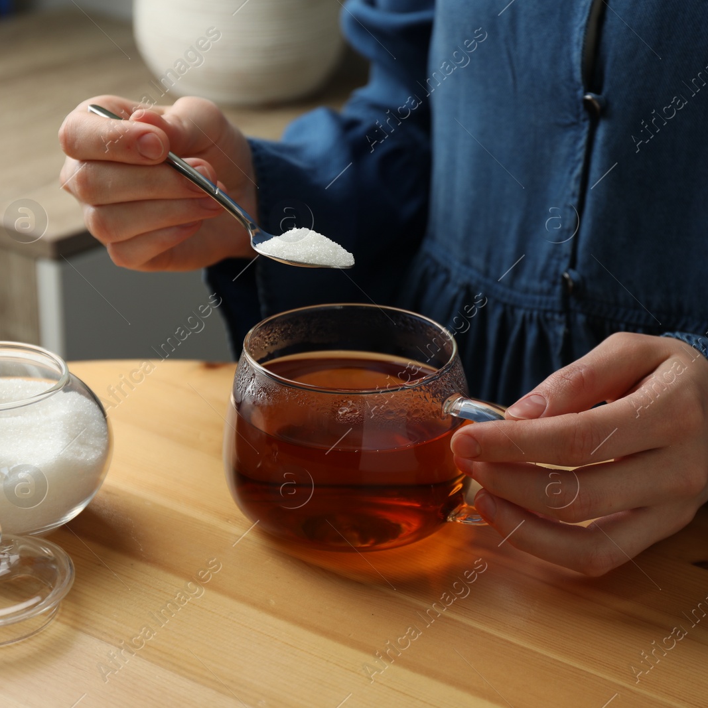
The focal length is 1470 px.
How wide is the glass cup of tea at x=350, y=426 from the gripper's point of view?
[1] 0.20 m [2] 0.11 m
2
Across, is the cup handle at x=476, y=416 bigger than 0.05 m?
[1] Yes [2] No
2
Please tell me the depth of the glass cup of tea at x=350, y=426 as seen from the camera.
[1] 0.26 m [2] 0.57 m [3] 1.23 m [4] 2.67 m
2
